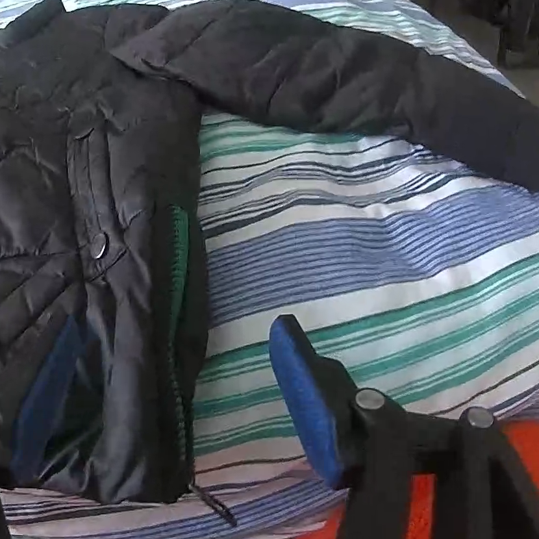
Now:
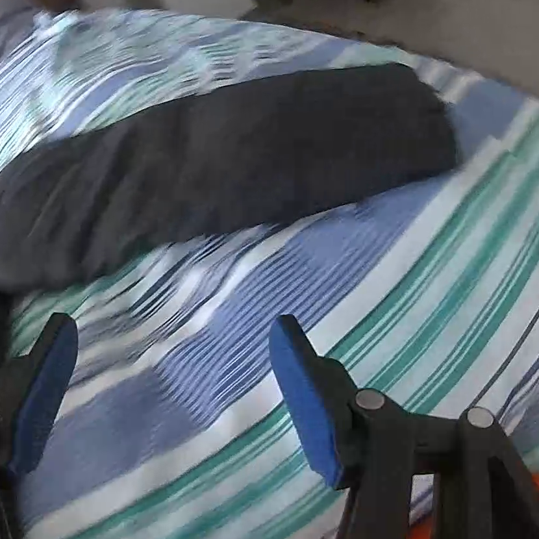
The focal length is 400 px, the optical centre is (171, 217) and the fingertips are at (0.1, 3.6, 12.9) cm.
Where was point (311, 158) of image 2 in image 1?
[508, 146]
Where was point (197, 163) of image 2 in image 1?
[429, 99]
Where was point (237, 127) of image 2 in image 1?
[456, 92]
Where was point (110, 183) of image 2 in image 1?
[350, 68]
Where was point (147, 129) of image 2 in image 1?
[384, 51]
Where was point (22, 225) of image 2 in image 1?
[242, 56]
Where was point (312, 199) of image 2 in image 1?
[506, 171]
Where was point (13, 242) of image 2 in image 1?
[230, 66]
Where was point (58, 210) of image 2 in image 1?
[288, 62]
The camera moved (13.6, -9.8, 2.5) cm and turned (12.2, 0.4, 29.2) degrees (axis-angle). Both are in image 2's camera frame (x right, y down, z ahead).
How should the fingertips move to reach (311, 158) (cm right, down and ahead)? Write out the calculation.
In image 1: (508, 146)
Lens distortion: too large to triangulate
Depth ≈ 22.3 cm
Right of the camera ≈ 8.2 cm
Down from the camera ≈ -3.5 cm
From the fingertips = (right, down, depth) - fingertips = (8.2, -3.5, 22.3) - (0.1, 3.6, 12.9) = (8.1, -7.1, 9.4) cm
Is that point where the fingertips would close? no
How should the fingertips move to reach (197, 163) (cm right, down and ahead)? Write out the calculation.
In image 1: (429, 99)
Lens distortion: too large to triangulate
Depth ≈ 27.2 cm
Right of the camera = (x - centre x) · depth / focal length = (197 - 171) · 27.2 / 400 = 1.8 cm
Down from the camera = (y - centre y) · depth / focal length = (163 - 217) · 27.2 / 400 = -3.7 cm
From the fingertips = (right, down, depth) - fingertips = (1.8, -3.7, 27.2) - (0.1, 3.6, 12.9) = (1.7, -7.3, 14.3) cm
Is that point where the fingertips would close? no
